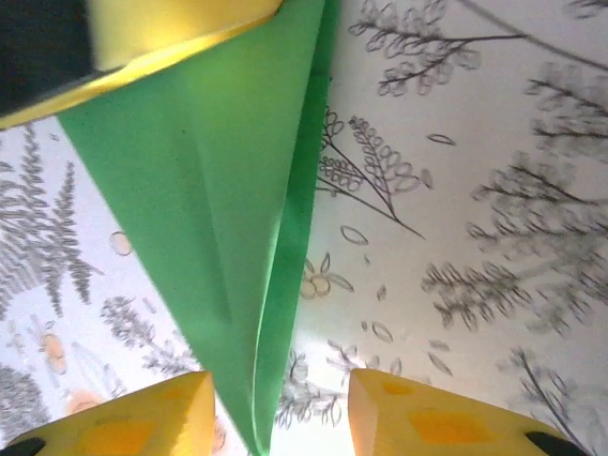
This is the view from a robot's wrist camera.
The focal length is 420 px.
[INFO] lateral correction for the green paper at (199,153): Left.
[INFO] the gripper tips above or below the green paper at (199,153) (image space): Below.
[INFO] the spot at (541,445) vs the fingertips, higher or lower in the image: Lower.
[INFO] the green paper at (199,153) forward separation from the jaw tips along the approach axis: 34 mm.
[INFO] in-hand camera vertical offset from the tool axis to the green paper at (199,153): 45 mm up.
